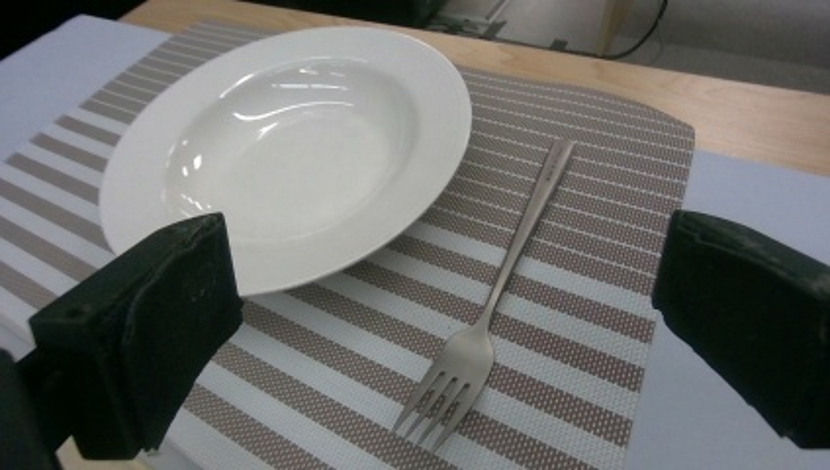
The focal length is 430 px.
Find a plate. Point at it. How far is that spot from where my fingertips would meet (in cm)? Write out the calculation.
Where the fingertips would meet: pixel (448, 259), depth ≈ 11.2 cm
Plate: pixel (284, 147), depth ≈ 27.8 cm
Forward = object depth − fingertip depth = 27.8 − 11.2 = 16.6 cm
Right of the fingertips ≈ -9.3 cm
Down from the fingertips ≈ -6.3 cm
Total distance = √(forward² + right² + down²) = √(16.6² + (-9.3)² + (-6.3)²) = 20.0 cm
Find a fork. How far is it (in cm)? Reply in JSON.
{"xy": [515, 241], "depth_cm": 21.6}
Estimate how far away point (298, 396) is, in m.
0.19
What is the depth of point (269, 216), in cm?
24.8
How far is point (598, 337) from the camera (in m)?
0.19
